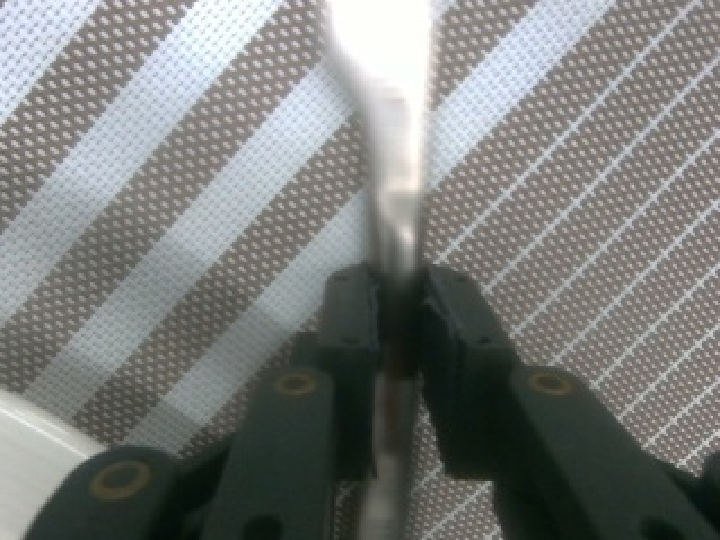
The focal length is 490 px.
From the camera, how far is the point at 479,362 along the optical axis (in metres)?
0.070

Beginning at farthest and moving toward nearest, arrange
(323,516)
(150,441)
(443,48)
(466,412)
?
(150,441), (443,48), (466,412), (323,516)

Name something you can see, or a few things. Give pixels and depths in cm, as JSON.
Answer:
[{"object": "slim metal utensil", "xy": [387, 125], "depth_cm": 8.5}]

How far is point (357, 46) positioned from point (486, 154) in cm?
4.0

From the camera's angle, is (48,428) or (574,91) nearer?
(48,428)

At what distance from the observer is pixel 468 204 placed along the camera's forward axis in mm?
110

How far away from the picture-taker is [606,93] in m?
0.107

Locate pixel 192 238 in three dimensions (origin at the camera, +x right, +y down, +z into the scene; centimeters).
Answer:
(-3.6, -0.7, 10.4)

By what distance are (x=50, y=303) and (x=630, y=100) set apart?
13.4 centimetres

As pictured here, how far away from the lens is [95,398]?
11.0 cm

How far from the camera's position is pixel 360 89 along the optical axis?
83 mm

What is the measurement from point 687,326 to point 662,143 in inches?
1.90

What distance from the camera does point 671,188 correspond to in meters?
0.116

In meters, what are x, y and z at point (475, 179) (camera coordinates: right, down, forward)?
(0.025, -0.020, 0.109)

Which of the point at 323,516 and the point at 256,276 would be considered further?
the point at 256,276

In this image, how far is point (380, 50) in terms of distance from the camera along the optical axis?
0.269 feet

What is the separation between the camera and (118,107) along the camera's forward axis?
95 mm

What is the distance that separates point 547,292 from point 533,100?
44 millimetres
